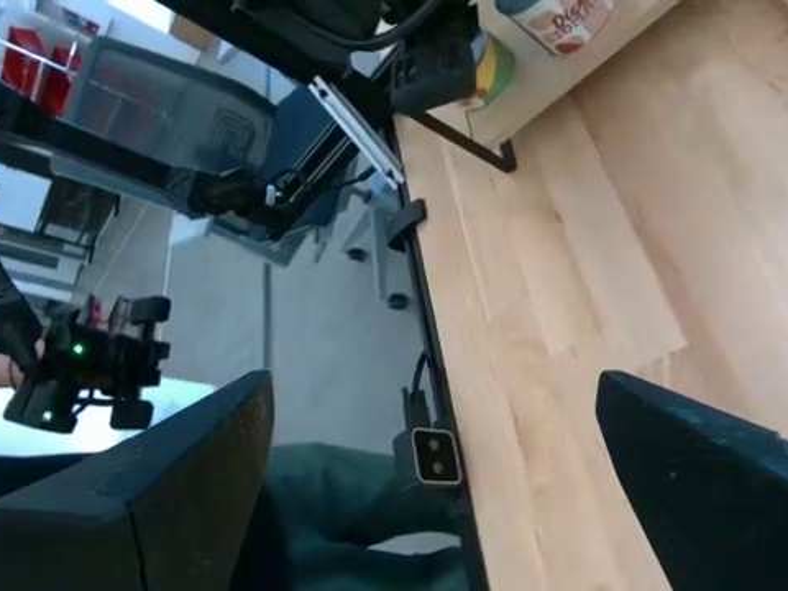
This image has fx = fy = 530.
<question>In the hand cam, gripper up or down to aim squarely at the can at (562, 25)?</question>
<answer>Up</answer>
<question>How much does the wrist need to advance for the fingertips to be even with the can at (562, 25)?</question>
<answer>316 millimetres</answer>
<question>Could you tell me how far to the left or right the can at (562, 25) is from the fingers?</question>
<answer>107 millimetres to the right</answer>
